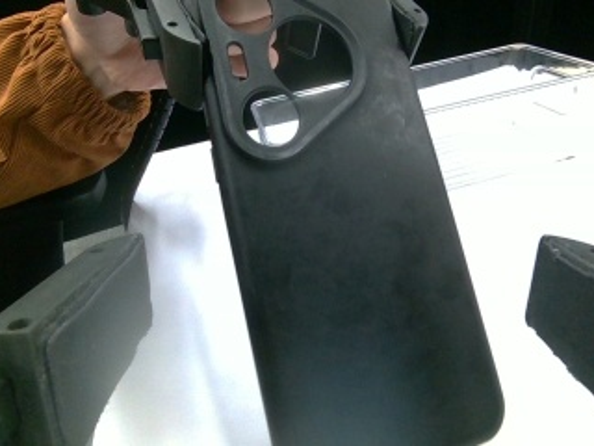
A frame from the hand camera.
What's the z-distance of the point at (344, 233) from the camera (m)?
0.125
Is pixel (418, 231) in excess of 0.1 m from the lens?
Yes.
I'd like to know which is nearer the camera: pixel (179, 207) or pixel (318, 357).
pixel (318, 357)
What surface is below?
A bright white tabletop.
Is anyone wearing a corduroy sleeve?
Yes, an orange-brown corduroy sleeve is visible at the left.
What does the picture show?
A black phone case with camera cutouts is held up by a gripper over a white surface, with a person's hand and orange-brown sleeve at the upper left.
Which is nearest the camera out of pixel (197, 348) and pixel (268, 84)?
pixel (268, 84)
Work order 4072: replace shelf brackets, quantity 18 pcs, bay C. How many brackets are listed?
The work order lists 18 pcs of shelf brackets.
